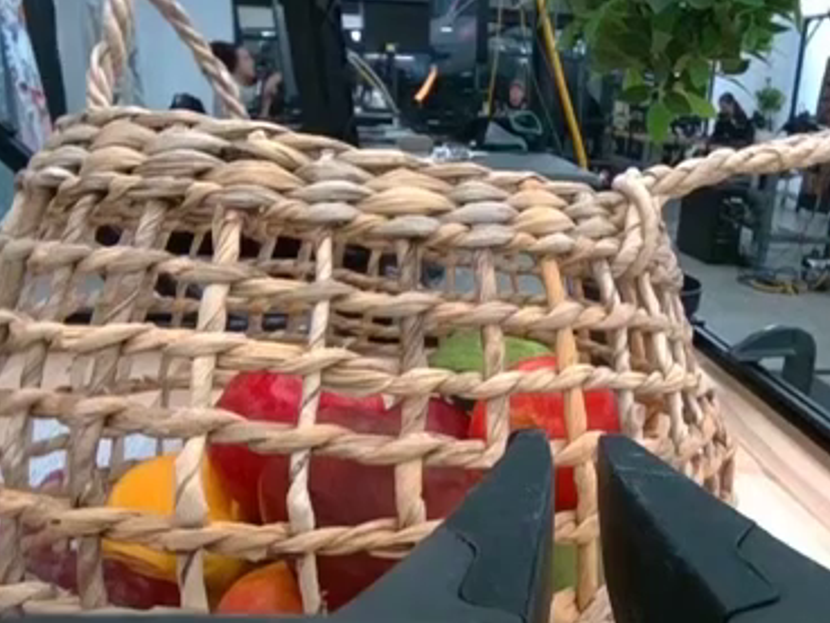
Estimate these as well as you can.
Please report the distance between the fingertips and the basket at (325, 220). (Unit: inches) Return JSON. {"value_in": 4.4}
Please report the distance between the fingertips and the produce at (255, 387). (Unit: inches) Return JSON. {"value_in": 3.8}
